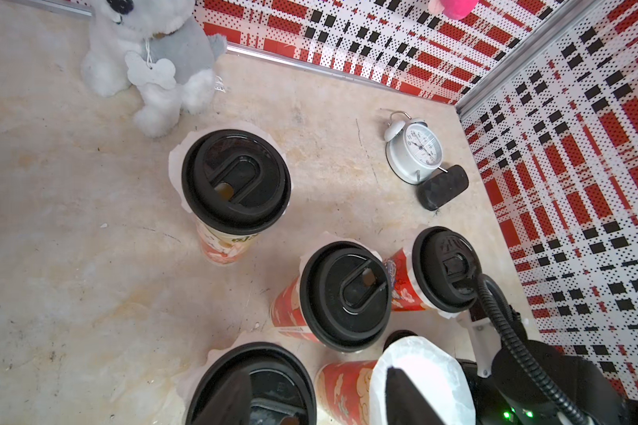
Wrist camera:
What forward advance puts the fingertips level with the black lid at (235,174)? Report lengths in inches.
~5.9in.
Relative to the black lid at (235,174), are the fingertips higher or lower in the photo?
Lower.
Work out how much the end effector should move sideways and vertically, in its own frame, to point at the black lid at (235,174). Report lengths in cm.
Left by 6.6cm, then up by 3.1cm.
